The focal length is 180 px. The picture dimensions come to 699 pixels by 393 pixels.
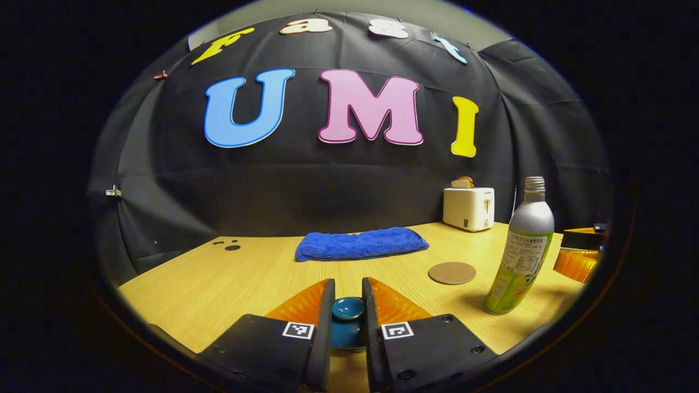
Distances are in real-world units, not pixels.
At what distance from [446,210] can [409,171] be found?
0.813 feet

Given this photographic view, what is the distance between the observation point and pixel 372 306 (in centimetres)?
9.0

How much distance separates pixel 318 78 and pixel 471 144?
0.655 m

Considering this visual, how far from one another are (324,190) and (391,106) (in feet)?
1.319

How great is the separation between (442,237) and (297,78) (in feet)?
2.498

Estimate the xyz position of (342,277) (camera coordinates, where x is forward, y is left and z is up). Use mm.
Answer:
(320, 13, -175)

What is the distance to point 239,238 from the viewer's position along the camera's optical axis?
57.4 cm

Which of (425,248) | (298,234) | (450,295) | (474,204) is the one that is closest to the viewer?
(450,295)

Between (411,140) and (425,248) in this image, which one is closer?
(425,248)

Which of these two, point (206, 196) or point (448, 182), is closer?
point (206, 196)

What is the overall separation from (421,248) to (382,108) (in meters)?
0.505

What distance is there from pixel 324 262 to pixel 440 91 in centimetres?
79.9

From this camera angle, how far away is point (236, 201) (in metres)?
0.518

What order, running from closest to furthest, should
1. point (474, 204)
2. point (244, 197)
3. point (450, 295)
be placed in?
point (450, 295), point (474, 204), point (244, 197)

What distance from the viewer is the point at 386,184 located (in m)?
0.592

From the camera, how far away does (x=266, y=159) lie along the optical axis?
495 mm

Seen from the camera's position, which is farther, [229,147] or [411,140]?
[411,140]

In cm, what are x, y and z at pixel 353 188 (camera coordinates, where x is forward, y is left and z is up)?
(57.8, -1.6, 4.6)

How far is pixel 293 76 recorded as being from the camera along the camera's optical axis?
424 millimetres

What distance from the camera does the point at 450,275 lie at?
251mm

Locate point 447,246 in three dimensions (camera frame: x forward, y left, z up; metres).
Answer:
(0.409, -0.270, -0.141)

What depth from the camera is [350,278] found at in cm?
31.4

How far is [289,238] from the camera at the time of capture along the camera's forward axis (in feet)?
1.907
